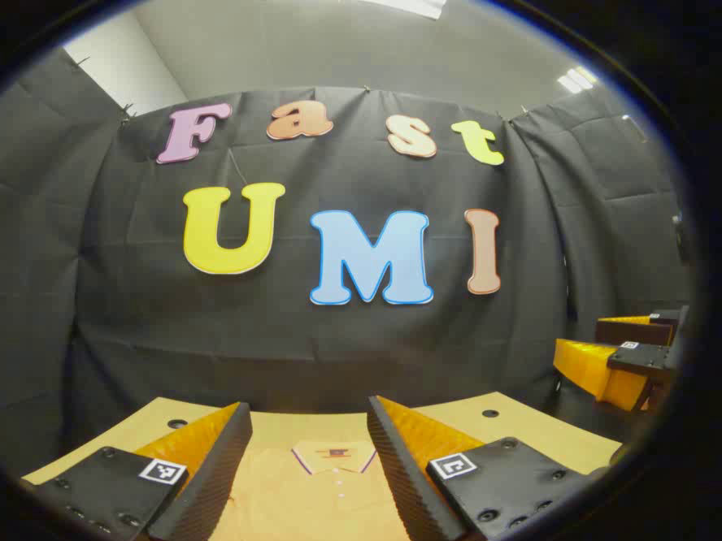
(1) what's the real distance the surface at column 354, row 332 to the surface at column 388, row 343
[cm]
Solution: approx 11.4 cm
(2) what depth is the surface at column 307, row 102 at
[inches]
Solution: About 34.5 in.
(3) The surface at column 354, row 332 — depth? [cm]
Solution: Roughly 77.1 cm.
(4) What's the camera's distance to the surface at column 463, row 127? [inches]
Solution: I'd estimate 39.6 in.
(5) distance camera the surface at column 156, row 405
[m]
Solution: I'd say 0.519 m.
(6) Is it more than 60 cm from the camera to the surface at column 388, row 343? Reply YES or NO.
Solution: YES.
